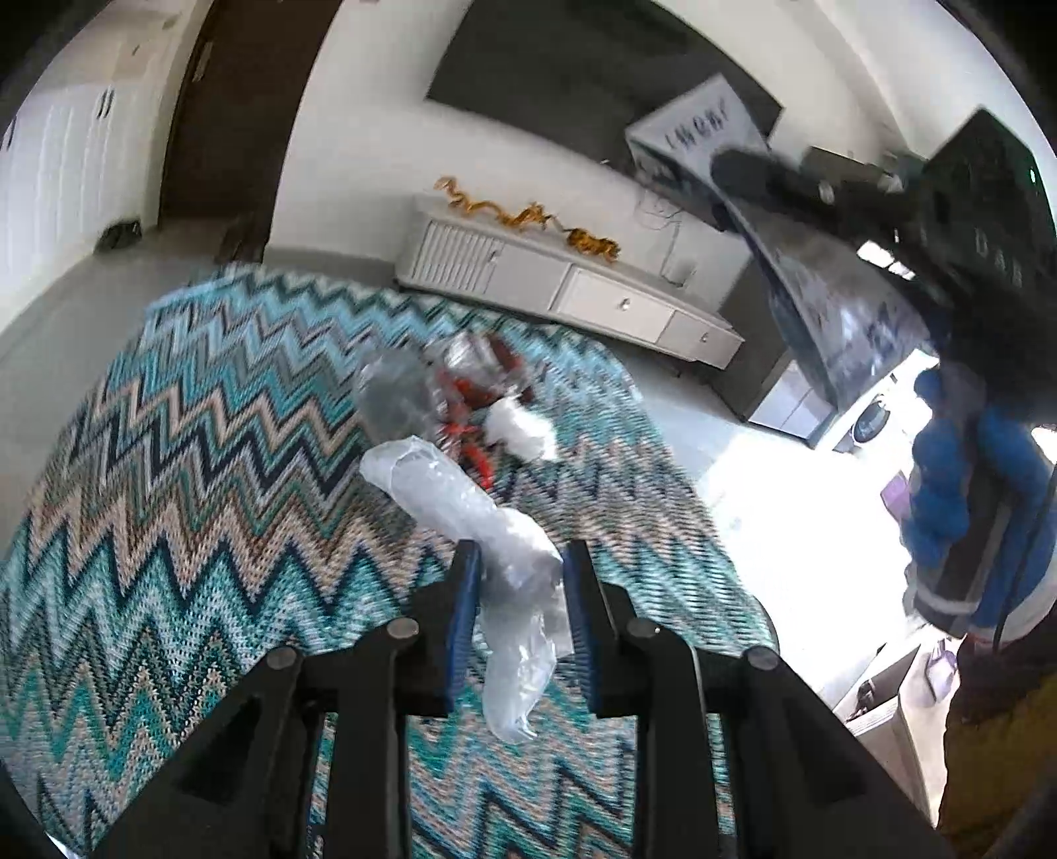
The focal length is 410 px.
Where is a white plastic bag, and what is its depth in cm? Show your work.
Position in the image: (526, 433)
Opposite edges: (487, 414), (556, 447)
Size in pixels = √((556 - 487)² + (447 - 414)²) = 76 px
True size ≈ 7.0 cm
Depth = focal length × true size / size in pixels = 410 × 7.0 / 76 = 37.8 cm
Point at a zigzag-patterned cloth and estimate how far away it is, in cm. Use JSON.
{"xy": [203, 523], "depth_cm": 19.4}
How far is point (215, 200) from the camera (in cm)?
147.7
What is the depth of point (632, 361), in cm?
195.8
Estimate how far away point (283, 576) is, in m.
0.200
